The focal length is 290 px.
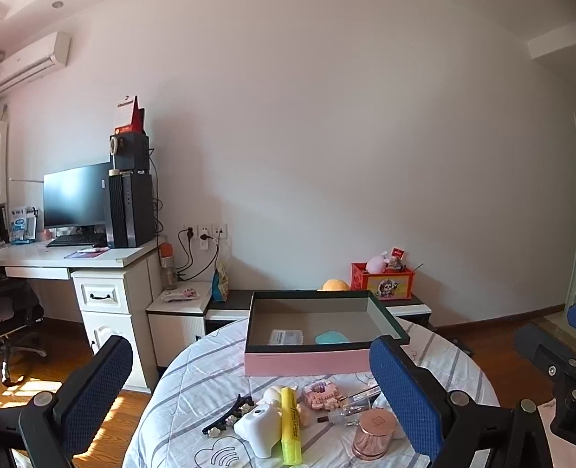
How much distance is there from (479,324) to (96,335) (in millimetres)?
2571

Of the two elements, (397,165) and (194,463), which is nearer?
(194,463)

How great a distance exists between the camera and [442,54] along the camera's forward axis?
152.3cm

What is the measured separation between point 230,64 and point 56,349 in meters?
2.153

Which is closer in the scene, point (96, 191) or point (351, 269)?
point (96, 191)

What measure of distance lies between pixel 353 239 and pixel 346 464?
4.778ft

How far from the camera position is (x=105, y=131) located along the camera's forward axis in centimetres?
143.3

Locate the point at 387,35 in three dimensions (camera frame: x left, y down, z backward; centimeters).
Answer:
(-70.6, -131.9, -148.5)

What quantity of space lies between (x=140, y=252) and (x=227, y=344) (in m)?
0.909

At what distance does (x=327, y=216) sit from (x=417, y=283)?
2.473ft

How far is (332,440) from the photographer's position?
27.8 cm

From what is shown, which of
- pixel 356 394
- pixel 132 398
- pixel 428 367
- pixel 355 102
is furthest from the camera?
pixel 355 102

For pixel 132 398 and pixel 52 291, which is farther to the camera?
pixel 52 291

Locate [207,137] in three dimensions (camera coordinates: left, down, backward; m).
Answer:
(0.435, -0.552, -1.498)

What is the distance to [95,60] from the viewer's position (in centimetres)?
134.7

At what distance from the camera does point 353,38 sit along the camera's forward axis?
1478mm

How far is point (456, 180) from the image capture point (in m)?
1.652

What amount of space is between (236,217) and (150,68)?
1.105 metres

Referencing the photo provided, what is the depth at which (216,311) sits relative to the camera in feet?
4.356

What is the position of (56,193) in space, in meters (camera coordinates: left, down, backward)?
(1.379, -0.282, -1.300)

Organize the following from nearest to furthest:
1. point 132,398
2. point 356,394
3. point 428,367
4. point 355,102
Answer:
1. point 356,394
2. point 428,367
3. point 132,398
4. point 355,102

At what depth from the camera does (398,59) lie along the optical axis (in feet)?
4.972

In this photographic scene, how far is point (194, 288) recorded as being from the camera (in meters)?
1.485
